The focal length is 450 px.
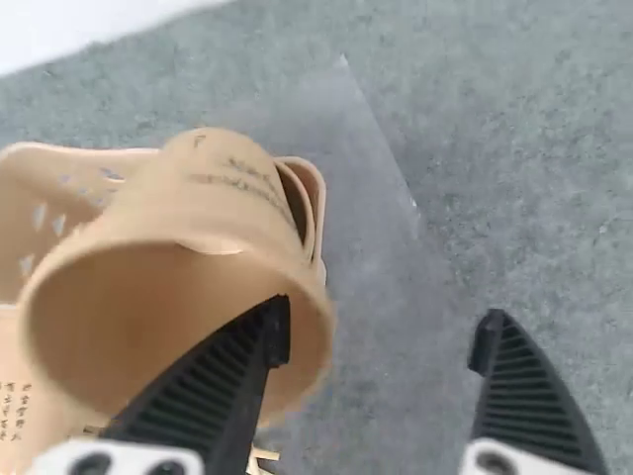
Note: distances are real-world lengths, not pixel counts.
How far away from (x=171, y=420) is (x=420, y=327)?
268mm

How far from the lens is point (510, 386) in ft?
0.307

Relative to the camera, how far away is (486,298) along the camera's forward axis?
332 mm

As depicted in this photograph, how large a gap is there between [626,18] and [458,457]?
39.6 cm

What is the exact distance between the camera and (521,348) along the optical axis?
105mm

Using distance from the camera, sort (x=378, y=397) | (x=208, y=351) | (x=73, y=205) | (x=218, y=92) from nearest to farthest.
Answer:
1. (x=208, y=351)
2. (x=73, y=205)
3. (x=378, y=397)
4. (x=218, y=92)

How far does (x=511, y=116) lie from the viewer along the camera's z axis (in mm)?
373

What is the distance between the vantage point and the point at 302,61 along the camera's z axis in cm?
40.3

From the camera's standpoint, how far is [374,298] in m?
0.337

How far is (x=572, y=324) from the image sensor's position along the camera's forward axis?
323 mm

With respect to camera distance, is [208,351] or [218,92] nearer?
[208,351]

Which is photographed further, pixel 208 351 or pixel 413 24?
pixel 413 24

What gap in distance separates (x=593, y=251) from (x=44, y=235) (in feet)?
1.178

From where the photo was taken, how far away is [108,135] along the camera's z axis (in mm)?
397

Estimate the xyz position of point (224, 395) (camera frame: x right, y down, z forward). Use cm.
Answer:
(-1.8, 3.3, 9.4)

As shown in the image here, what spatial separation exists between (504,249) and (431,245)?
54mm

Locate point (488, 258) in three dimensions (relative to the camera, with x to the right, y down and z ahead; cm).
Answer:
(13.2, 1.8, 34.0)

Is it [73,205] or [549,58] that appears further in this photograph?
[549,58]

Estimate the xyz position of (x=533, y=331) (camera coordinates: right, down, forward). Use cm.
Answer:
(15.8, 6.9, 32.3)

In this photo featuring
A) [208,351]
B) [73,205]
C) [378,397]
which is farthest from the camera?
[378,397]

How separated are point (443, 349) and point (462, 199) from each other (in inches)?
4.62

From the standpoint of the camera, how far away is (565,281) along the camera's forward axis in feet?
1.088

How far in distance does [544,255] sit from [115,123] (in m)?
0.371
